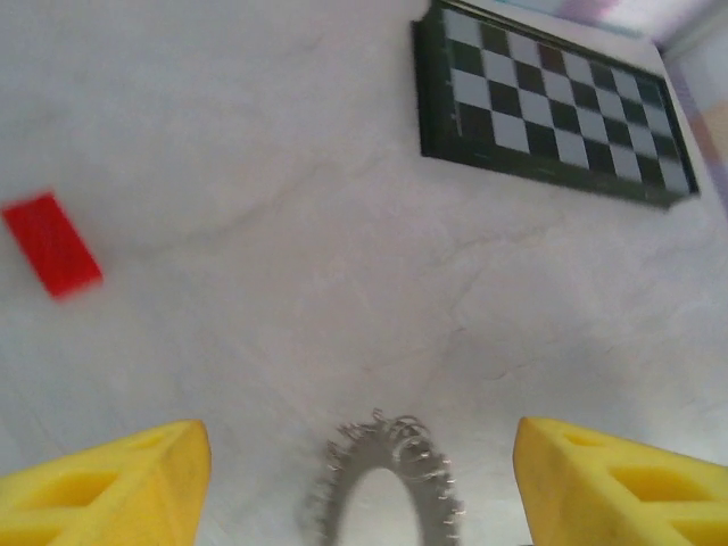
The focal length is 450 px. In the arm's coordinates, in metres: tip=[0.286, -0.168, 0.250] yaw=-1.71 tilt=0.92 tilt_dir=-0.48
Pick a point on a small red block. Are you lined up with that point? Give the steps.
Small red block: at (61, 261)
Spot straight below the gripper: (219, 454)
Offset right in the picture: about -0.110 m
Offset up in the picture: about 0.112 m
Picture right, in the arm's axes = (cos(yaw), sin(yaw)) = (cos(-1.71), sin(-1.71)) = (-0.139, -0.990)
Picture up, in the arm's axes = (-sin(yaw), cos(yaw)) = (0.990, -0.139)
Move = offset right * picture right + offset up * picture up = -0.110 * (-0.139, -0.990) + 0.112 * (0.990, -0.139) = (0.126, 0.093) m
Goal = tip + move = (0.286, -0.168) + (0.126, 0.093) = (0.412, -0.075) m
Distance to move = sqrt(0.126^2 + 0.093^2) = 0.157 m
Lined up (within 0.02 m)? 0.157 >= 0.02, so no
